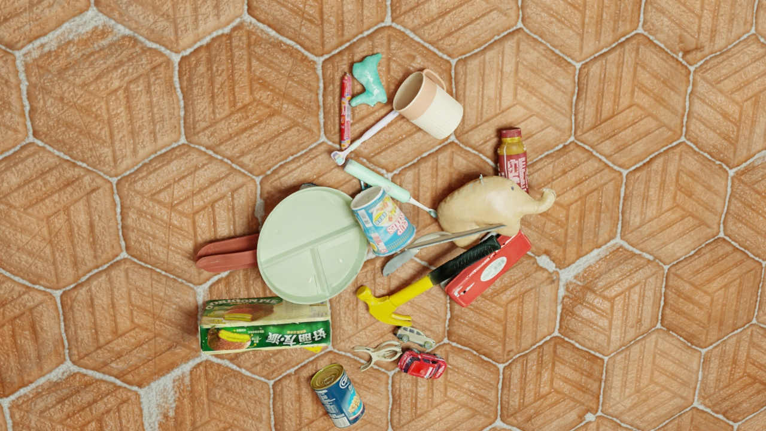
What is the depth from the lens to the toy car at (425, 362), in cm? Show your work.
Edges: (400, 358), (445, 369)
Physical size across the view ≈ 9.9 cm
Apparent size = sqrt((445 - 400)^2 + (369 - 358)^2) = 46 px
Focal length ≈ 550 px
Distance = focal length * physical size / apparent size = 550 * 9.9 / 46 = 118.4 cm
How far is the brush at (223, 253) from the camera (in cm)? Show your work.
Edges: (195, 262), (256, 250)
Physical size across the view ≈ 11.7 cm
Apparent size = sqrt((256 - 195)^2 + (262 - 250)^2) = 62 px
Distance = focal length * physical size / apparent size = 550 * 11.7 / 62 = 103.8 cm
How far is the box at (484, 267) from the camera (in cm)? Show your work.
Edges: (452, 299), (524, 234)
Physical size across the view ≈ 20.2 cm
Apparent size = sqrt((524 - 452)^2 + (299 - 234)^2) = 97 px
Distance = focal length * physical size / apparent size = 550 * 20.2 / 97 = 114.5 cm
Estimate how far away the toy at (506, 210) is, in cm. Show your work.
Edges: (437, 220), (555, 191)
Physical size across the view ≈ 23.4 cm
Apparent size = sqrt((555 - 437)^2 + (220 - 191)^2) = 122 px
Distance = focal length * physical size / apparent size = 550 * 23.4 / 122 = 105.5 cm
